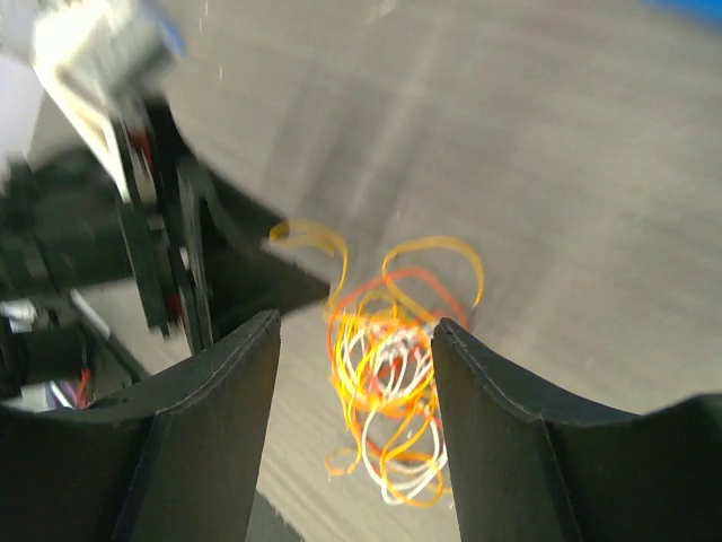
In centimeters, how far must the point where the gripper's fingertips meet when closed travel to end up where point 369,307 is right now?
15.9

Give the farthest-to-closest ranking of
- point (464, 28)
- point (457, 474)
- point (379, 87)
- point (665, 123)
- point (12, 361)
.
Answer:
1. point (12, 361)
2. point (379, 87)
3. point (464, 28)
4. point (665, 123)
5. point (457, 474)

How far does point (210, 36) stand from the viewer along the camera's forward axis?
39.0cm

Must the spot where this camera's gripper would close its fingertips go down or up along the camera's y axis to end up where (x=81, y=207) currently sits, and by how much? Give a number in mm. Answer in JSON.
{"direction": "up", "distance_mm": 46}

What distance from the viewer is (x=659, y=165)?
22.4 cm

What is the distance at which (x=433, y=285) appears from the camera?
0.285m

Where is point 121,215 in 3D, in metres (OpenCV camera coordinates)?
(-0.101, -0.023, 0.183)

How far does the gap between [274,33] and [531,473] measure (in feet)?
1.232

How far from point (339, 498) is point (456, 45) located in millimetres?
321

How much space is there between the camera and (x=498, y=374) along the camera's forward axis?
9.3 centimetres

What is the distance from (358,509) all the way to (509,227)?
0.221 meters

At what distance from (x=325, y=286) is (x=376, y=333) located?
0.064 meters

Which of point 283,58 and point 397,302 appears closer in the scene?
point 397,302

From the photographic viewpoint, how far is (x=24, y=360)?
0.415m

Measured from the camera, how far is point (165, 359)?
418 millimetres

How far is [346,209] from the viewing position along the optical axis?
31.8 cm

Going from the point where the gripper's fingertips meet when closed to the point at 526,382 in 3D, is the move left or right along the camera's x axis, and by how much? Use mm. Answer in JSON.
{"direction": "right", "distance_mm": 36}

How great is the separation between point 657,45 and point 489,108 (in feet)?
0.288

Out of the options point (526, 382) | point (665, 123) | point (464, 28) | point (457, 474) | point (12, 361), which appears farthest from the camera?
point (12, 361)

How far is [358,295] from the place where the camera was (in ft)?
1.027

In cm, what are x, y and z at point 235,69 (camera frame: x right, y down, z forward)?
(-10.9, -17.1, 37.4)

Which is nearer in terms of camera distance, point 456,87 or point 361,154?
point 456,87

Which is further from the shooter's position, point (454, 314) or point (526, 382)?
point (454, 314)

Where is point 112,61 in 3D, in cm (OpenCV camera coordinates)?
(-9.1, -7.6, 15.9)

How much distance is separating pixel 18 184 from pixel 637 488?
242 millimetres

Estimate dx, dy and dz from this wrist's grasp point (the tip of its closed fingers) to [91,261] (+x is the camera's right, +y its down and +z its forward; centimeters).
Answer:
(-11.9, -2.2, 4.7)

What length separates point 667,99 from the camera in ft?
0.731
